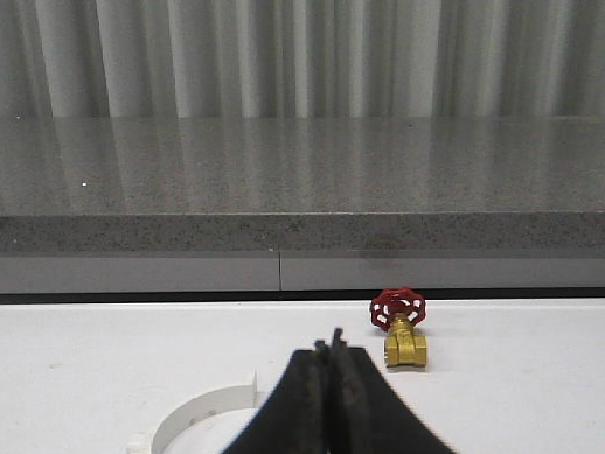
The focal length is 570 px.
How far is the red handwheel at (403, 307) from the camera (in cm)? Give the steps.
Real size: about 5.0 cm
Endpoints: (370, 312), (425, 305)
Size in the image = sqrt((425 - 370)^2 + (312 - 305)^2) = 55 px
Depth = focal length * real size / size in the image = 570 * 5.0 / 55 = 51.8 cm
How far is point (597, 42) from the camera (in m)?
1.100
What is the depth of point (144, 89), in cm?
110.9
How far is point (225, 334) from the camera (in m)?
0.538
